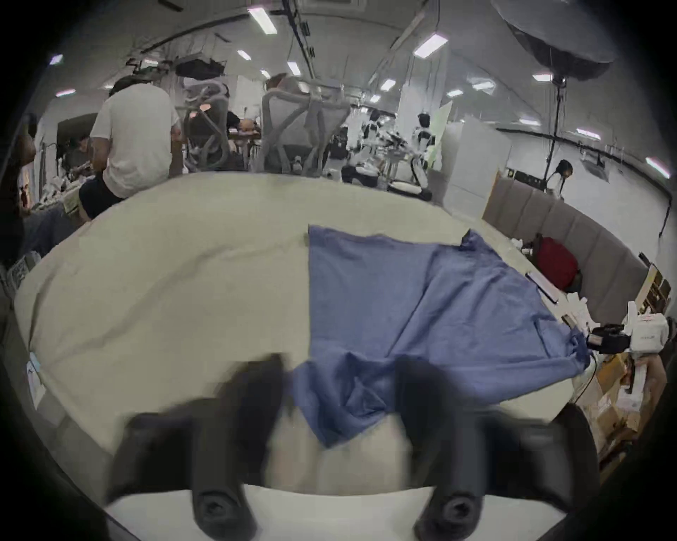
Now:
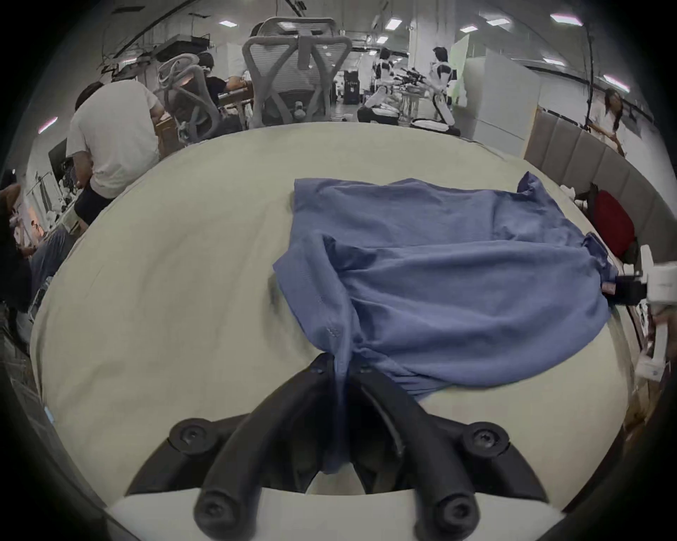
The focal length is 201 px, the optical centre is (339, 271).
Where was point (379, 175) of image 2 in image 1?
[361, 229]
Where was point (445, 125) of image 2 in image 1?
[419, 187]
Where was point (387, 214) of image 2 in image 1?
[366, 252]
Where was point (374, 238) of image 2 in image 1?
[358, 263]
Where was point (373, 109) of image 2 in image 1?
[357, 167]
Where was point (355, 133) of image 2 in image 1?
[344, 193]
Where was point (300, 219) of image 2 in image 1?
[314, 249]
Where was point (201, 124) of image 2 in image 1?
[212, 153]
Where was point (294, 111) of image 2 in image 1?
[293, 163]
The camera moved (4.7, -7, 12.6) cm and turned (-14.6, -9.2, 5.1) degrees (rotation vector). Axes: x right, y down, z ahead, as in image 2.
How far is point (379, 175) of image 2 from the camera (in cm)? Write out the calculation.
In image 1: (361, 229)
Lens distortion: too large to triangulate
Depth by eye ≈ 30.1 cm
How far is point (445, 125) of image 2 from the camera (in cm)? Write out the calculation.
In image 1: (419, 187)
Lens distortion: too large to triangulate
Depth by eye ≈ 200.0 cm
